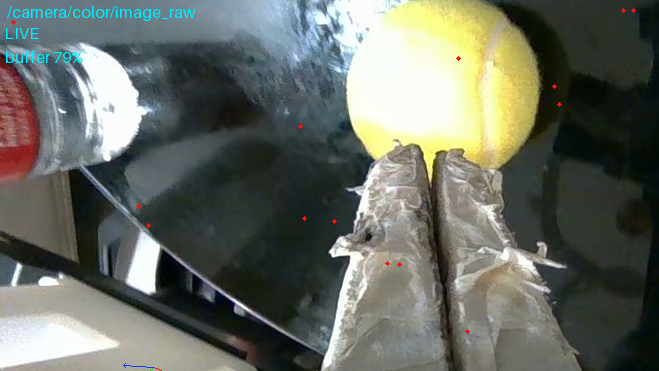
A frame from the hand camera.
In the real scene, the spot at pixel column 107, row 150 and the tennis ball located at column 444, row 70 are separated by 210 mm, point to point.
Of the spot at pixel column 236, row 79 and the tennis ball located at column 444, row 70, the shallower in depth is the tennis ball located at column 444, row 70.
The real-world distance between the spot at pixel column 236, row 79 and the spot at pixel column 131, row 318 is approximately 208 mm.
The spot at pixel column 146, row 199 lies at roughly 344 mm from the camera.
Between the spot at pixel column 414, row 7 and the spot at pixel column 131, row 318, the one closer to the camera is the spot at pixel column 414, row 7.
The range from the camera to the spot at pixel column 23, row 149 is 269 mm.
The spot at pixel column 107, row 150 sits 316 mm from the camera.
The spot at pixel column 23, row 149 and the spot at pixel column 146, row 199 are 85 mm apart.
